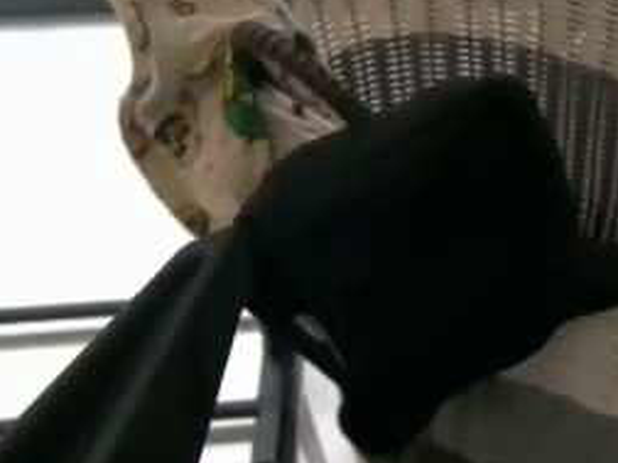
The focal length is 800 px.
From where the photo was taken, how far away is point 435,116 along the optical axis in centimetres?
33.3

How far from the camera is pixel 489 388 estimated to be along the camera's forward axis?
0.502 m

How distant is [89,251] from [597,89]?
0.638 meters

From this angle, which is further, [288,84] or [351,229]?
[288,84]

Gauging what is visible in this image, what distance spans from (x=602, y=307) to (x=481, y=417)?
20.3 centimetres

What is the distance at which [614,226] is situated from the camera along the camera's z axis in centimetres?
75.0

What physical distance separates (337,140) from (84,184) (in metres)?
0.829

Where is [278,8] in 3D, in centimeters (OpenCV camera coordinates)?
(-1.5, -12.7, 47.3)

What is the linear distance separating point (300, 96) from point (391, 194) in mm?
156

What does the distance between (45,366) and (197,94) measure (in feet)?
1.848

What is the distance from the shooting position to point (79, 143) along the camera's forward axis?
116.8cm

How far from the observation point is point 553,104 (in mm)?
724

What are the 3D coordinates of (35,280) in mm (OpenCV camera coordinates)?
(-309, 59, 1011)

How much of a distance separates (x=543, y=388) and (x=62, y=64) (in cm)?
102.3

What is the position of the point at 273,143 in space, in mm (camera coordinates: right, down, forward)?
(-17, -49, 464)

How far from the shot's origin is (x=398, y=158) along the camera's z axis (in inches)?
12.66

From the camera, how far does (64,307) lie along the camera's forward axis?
0.950 metres

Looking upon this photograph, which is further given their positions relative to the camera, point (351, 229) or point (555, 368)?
point (555, 368)

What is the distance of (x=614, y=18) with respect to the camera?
628mm

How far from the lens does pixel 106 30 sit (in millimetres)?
1344
